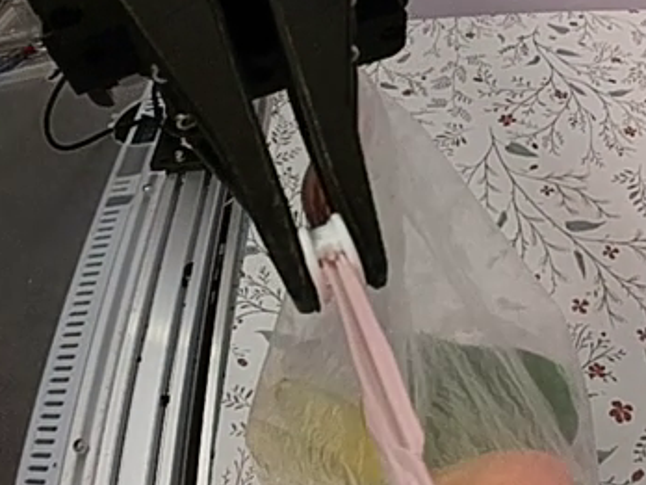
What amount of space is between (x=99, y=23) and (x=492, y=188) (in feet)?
1.494

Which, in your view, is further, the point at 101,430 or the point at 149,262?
the point at 149,262

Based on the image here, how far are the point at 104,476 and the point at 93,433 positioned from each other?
0.037 m

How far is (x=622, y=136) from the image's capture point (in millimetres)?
565

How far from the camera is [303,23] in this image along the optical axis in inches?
4.86

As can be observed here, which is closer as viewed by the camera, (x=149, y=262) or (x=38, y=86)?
(x=149, y=262)

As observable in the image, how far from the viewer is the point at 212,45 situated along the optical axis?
0.400ft

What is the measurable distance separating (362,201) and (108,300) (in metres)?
0.452

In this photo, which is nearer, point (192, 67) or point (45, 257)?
point (192, 67)

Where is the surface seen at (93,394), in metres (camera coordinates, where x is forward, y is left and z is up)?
(0.462, 0.179, -0.118)

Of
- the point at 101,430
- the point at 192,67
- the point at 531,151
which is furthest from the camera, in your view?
the point at 531,151

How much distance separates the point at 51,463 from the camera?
42.6cm

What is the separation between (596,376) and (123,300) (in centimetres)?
38.0

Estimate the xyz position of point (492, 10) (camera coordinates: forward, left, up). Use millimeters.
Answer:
(822, -234, 325)

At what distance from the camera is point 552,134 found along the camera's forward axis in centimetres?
58.2

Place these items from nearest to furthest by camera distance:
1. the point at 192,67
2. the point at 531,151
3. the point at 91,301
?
the point at 192,67 < the point at 91,301 < the point at 531,151

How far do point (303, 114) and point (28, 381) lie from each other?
45.3cm

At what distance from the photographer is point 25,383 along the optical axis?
47.9 cm

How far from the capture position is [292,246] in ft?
0.399

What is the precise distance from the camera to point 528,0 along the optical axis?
0.805 metres

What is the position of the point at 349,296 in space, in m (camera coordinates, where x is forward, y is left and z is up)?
(0.114, -0.005, -0.010)

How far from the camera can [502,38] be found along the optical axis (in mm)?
718

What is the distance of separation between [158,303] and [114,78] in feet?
1.208
